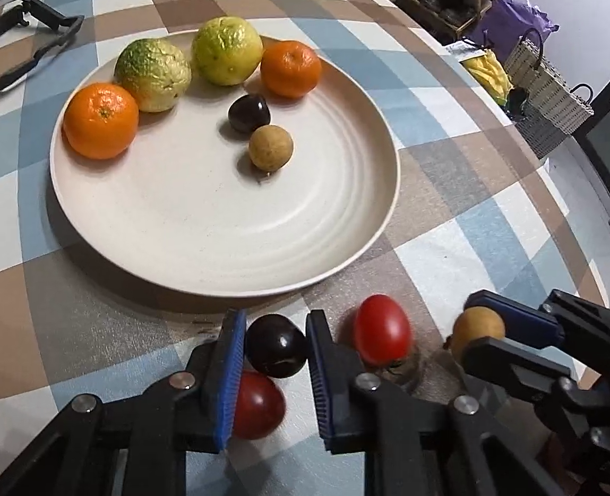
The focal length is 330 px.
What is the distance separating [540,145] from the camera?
3.026ft

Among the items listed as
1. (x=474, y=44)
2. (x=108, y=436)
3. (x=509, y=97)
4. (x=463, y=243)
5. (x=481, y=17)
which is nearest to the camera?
(x=108, y=436)

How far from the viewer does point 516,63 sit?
76.7 centimetres

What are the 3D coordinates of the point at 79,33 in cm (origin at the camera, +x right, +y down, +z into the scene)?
(-20.3, -19.7, 19.6)

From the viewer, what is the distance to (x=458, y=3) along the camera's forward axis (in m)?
1.091

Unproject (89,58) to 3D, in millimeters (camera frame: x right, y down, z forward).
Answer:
(-170, -151, 186)

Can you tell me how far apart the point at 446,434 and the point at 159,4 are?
389 mm

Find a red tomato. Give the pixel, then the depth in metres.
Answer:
[258,404], 0.107 metres

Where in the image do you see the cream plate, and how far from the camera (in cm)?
(205, 230), 15.5 cm

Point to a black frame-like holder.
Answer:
[14, 52]

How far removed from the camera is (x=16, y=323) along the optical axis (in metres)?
0.107

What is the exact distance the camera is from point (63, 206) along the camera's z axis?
0.364 ft

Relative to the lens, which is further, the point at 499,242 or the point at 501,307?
the point at 499,242

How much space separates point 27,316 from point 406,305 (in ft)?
0.654

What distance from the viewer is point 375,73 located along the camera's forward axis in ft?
0.890

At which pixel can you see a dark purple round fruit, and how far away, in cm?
[276,345], 11.3 cm

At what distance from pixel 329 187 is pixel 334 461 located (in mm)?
149

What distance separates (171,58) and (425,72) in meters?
0.279

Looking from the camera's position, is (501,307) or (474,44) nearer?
(501,307)

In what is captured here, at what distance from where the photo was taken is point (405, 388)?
154 mm

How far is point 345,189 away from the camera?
7.51 inches
